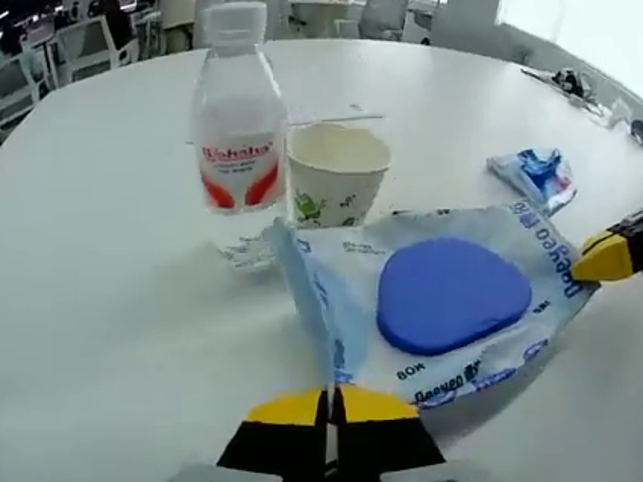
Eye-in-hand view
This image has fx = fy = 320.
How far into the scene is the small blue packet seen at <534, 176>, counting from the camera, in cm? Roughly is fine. 33 cm
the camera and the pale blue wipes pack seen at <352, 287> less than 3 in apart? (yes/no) no
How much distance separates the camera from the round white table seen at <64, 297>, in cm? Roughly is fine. 20 cm
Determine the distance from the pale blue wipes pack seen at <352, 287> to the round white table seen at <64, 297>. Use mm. 234 mm
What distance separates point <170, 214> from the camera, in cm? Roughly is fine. 27 cm
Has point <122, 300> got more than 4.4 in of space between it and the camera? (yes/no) yes
